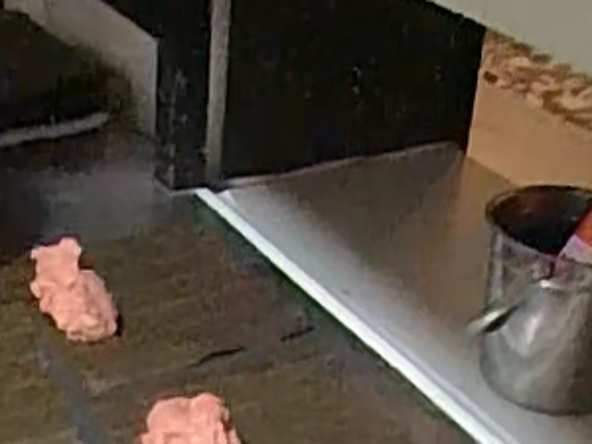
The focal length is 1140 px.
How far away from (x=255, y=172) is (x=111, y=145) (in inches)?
6.14

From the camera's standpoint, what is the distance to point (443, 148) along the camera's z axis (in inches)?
46.65

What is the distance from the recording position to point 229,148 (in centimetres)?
119.9

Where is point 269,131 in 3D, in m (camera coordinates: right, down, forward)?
(-0.027, -0.093, 1.178)

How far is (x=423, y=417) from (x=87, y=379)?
0.805 ft

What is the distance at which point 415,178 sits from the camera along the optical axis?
1210mm

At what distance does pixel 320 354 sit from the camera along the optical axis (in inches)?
34.97

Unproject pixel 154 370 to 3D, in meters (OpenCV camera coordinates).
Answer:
(-0.105, 0.110, 0.846)

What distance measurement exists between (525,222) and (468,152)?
13.64 inches

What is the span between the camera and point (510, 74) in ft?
3.69

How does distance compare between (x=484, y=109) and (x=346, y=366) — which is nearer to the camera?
(x=346, y=366)

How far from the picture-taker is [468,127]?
117.0cm

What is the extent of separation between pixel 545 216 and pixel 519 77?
0.939ft

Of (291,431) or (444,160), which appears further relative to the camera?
(444,160)

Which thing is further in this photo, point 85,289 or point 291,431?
point 85,289

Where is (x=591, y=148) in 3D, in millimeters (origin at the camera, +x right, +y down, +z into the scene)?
(315, -78, 1209)

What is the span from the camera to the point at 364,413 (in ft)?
2.69

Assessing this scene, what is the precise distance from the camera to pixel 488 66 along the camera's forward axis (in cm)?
109.7

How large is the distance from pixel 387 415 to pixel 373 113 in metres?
0.42

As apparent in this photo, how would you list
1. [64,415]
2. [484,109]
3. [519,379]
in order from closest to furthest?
[64,415], [519,379], [484,109]

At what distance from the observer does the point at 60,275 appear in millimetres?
906

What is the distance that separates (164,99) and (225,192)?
111mm

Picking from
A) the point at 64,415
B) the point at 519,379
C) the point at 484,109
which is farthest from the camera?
the point at 484,109
